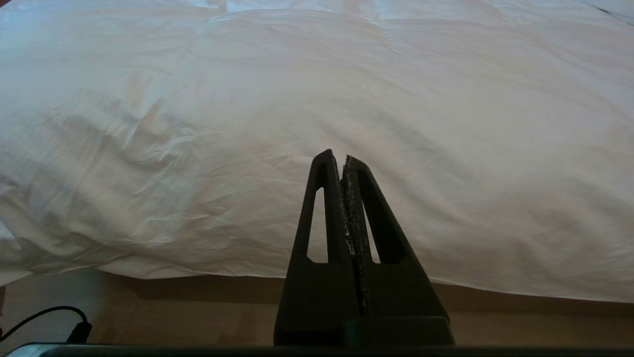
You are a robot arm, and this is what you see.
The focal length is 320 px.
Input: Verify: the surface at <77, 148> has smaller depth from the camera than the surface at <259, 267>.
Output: yes
